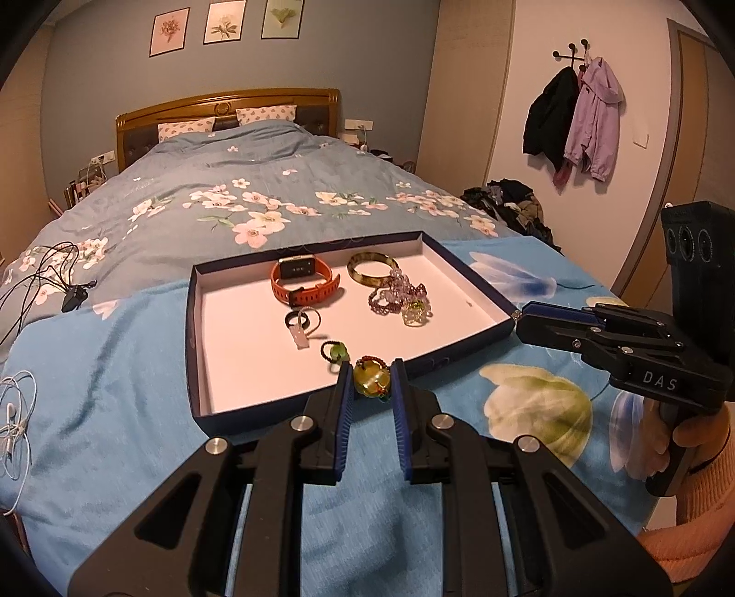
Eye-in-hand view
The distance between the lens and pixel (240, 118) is 5.1ft.
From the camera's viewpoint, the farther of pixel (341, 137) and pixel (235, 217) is pixel (341, 137).
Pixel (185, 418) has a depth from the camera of 0.5ft.
